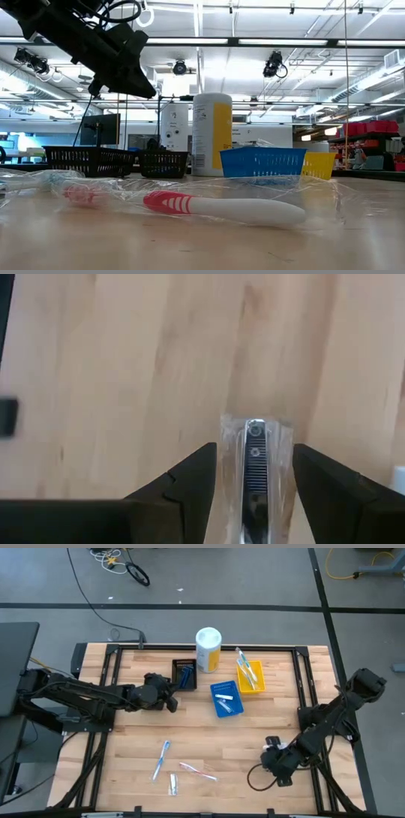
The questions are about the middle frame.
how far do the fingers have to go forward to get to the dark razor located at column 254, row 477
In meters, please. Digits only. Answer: 0.011
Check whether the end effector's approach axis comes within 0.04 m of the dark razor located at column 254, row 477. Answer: yes
